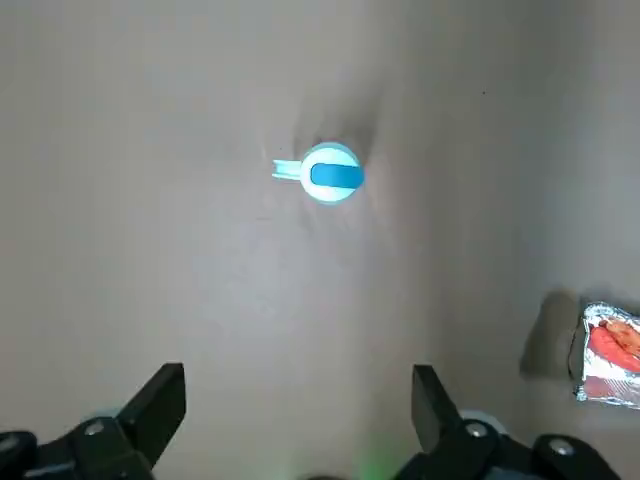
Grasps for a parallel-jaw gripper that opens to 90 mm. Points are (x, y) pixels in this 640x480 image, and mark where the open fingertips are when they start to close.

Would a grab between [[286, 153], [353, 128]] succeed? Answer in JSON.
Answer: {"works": false, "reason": "slips"}

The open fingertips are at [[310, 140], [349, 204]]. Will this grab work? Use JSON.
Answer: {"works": true}

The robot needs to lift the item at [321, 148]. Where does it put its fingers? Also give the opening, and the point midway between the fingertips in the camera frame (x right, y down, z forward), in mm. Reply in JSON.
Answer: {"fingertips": [[295, 155], [367, 190]], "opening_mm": 86, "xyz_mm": [10, -78, 418]}

